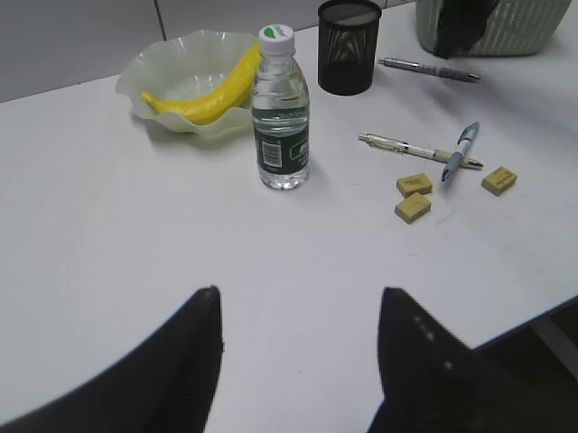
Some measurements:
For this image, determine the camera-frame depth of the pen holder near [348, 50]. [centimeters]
Around 56.9 cm.
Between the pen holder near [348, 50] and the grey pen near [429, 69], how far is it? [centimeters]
approx 15.1 cm
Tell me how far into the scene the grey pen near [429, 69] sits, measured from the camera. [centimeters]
Approximately 64.8 cm.
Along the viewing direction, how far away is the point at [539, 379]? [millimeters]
The depth is 956 mm.
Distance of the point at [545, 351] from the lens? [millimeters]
Its depth is about 995 mm.
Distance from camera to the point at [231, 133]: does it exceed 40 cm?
Yep
